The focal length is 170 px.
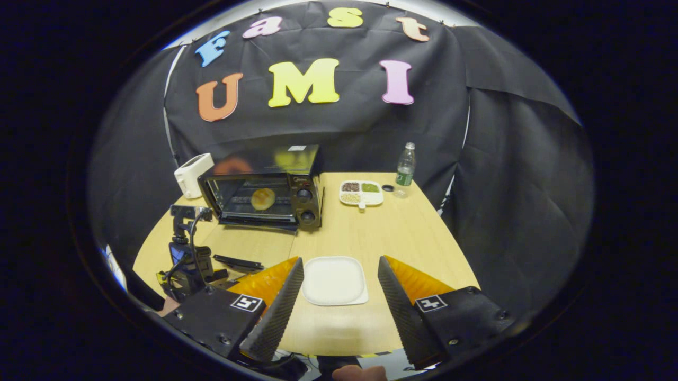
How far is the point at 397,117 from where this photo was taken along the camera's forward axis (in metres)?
0.72

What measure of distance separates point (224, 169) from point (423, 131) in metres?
0.89

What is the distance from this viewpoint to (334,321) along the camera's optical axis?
9.41 inches

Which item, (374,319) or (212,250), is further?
(212,250)

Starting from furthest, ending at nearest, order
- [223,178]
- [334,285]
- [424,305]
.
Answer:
1. [223,178]
2. [334,285]
3. [424,305]

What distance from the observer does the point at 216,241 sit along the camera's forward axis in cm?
39.9

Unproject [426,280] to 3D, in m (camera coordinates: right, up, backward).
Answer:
(0.060, -0.069, -0.093)

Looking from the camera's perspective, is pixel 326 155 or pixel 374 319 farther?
pixel 326 155

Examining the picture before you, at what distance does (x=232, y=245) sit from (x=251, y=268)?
141mm

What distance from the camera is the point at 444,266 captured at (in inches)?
13.06

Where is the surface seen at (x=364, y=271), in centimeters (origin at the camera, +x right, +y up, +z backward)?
(5.6, -20.2, -35.0)

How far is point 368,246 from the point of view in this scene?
417mm

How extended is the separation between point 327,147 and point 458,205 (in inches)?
33.30

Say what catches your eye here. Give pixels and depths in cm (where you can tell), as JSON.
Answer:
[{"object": "oven", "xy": [265, 188]}, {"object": "empty white plate", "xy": [335, 280], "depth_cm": 33.0}, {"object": "water bottle", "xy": [405, 164]}]

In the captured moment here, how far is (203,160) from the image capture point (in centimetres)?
57.0

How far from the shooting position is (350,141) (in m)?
0.79

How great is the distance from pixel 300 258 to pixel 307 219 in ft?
0.98

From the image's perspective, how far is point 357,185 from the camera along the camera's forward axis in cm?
64.2
